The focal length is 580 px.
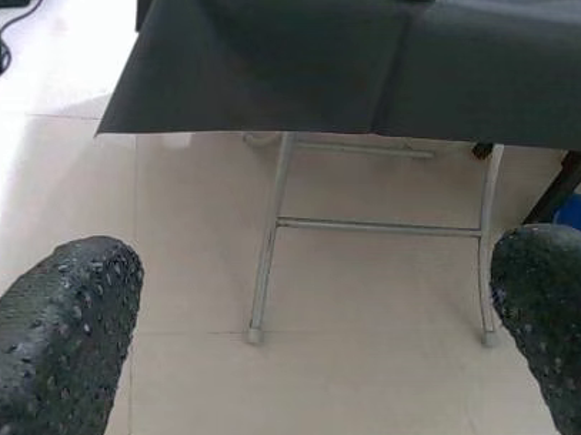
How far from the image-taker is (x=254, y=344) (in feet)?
3.233

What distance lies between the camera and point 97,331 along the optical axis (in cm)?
7.9

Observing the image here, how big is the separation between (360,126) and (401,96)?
0.041m

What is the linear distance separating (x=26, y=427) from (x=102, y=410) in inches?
0.79

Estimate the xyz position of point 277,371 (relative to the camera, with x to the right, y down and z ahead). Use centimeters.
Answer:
(-2.1, 25.8, 96.2)

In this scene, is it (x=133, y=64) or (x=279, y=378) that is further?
(x=279, y=378)

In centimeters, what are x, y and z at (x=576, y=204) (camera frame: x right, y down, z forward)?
(63.9, -2.8, 129.2)

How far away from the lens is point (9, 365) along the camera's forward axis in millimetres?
62

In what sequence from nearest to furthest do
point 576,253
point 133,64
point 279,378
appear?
point 576,253
point 133,64
point 279,378

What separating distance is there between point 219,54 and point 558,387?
1.261 feet

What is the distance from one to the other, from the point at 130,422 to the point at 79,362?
2.835 feet

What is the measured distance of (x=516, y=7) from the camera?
42.0 cm

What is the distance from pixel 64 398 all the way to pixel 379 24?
38.9 centimetres

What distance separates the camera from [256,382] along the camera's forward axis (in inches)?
37.04

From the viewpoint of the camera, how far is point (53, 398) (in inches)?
2.58

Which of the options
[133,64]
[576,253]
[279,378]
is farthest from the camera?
[279,378]

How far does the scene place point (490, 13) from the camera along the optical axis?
1.367 feet

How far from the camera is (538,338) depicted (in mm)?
88

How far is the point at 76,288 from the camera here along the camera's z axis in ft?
0.252

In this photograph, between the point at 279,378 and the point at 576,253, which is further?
the point at 279,378

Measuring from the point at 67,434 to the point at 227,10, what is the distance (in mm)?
380

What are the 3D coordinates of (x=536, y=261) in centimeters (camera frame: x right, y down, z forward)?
(3.8, 0.7, 9.1)

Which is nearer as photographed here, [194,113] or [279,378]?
[194,113]
